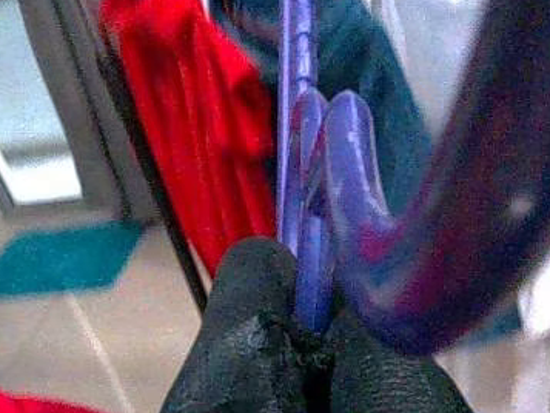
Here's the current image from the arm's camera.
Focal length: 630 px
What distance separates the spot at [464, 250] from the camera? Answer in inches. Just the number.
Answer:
2.1
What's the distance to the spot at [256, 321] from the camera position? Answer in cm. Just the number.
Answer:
6.9
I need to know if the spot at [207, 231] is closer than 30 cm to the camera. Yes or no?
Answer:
no
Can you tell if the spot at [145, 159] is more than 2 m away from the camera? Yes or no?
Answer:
no
